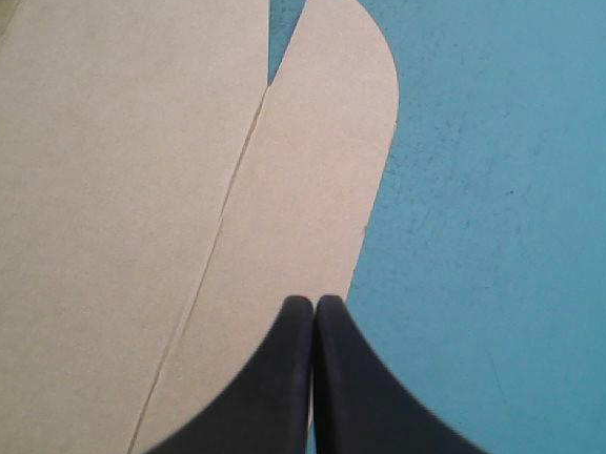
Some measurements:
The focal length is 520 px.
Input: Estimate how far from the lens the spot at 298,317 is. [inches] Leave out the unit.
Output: 4.2
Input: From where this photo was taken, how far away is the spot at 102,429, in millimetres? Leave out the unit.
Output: 324
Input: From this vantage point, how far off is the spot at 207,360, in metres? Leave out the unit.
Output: 0.341
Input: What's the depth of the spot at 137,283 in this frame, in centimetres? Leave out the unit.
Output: 34.2
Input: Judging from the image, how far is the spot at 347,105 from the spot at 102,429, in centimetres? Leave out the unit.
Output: 27.2
